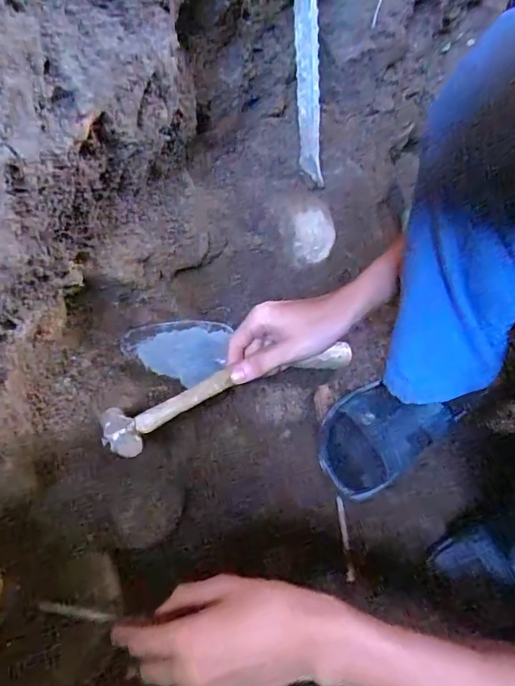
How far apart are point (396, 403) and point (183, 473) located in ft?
0.846

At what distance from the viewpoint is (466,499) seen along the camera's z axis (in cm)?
54.7

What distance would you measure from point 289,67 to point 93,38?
382 mm

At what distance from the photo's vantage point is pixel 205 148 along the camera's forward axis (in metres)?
0.608

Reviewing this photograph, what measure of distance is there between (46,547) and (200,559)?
15.6 cm

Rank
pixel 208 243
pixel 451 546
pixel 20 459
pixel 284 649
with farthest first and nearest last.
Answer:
pixel 208 243, pixel 451 546, pixel 20 459, pixel 284 649

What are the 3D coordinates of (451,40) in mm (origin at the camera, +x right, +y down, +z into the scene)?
(422, -660, 1061)

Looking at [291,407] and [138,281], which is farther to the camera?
[291,407]

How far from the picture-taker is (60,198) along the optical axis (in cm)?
41.4

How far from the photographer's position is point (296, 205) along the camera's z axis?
2.101 feet

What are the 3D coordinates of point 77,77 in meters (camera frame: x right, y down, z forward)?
(-0.136, -0.200, 0.367)

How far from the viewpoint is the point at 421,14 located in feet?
2.425

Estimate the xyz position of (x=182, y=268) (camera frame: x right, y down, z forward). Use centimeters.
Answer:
(-9.0, -8.9, 57.9)

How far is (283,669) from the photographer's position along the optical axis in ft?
1.065

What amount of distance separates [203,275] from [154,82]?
23.4 centimetres

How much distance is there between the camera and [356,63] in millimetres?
706

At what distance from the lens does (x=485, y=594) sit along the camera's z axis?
491mm

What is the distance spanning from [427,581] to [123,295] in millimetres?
446

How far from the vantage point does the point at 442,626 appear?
484 millimetres

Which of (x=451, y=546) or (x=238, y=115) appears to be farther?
(x=238, y=115)

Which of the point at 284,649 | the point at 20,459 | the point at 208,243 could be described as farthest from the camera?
the point at 208,243

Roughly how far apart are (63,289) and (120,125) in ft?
0.548

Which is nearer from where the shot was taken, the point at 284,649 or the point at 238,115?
the point at 284,649
